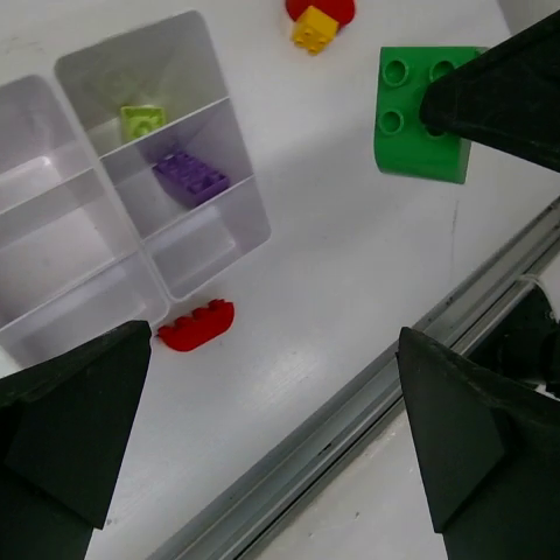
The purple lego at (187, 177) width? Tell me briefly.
Maybe 1.4 inches.

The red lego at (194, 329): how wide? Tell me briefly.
1.0 inches

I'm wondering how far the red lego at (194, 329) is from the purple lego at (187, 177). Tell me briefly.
About 4.6 inches, straight-line.

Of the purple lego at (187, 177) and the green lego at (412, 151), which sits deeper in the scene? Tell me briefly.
The purple lego is more distant.

